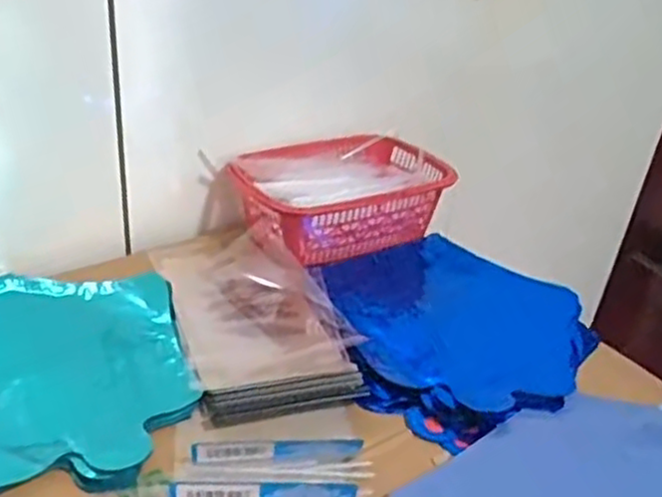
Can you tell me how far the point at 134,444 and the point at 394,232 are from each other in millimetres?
369

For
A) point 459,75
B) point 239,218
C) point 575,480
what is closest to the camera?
point 575,480

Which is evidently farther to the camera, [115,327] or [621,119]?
[621,119]

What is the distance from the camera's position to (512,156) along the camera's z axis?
44.33 inches

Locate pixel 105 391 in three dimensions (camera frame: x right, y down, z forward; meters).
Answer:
(-0.165, 0.105, 0.520)

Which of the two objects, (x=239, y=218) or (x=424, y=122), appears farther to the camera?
(x=424, y=122)

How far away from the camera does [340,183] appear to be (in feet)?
2.533

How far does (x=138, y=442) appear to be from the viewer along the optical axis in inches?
18.65

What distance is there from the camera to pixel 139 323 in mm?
588

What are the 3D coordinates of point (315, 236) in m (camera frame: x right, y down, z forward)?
(-0.015, -0.011, 0.686)

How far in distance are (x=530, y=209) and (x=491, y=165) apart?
0.306ft

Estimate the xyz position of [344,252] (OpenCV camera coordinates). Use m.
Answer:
(0.013, 0.004, 0.717)

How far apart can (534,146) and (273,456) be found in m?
0.753

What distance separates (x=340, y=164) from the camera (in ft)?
2.638

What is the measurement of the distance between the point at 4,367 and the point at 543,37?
30.77 inches

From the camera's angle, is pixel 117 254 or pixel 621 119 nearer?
pixel 117 254

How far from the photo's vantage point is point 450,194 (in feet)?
4.061

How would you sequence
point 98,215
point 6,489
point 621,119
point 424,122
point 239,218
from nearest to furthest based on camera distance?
point 6,489
point 98,215
point 239,218
point 621,119
point 424,122

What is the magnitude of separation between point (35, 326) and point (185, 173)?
0.809 feet

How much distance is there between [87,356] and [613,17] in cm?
68.7

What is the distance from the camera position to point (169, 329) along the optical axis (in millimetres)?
589

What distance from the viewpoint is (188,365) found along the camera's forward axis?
552 mm

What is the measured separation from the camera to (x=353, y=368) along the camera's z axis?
1.830ft
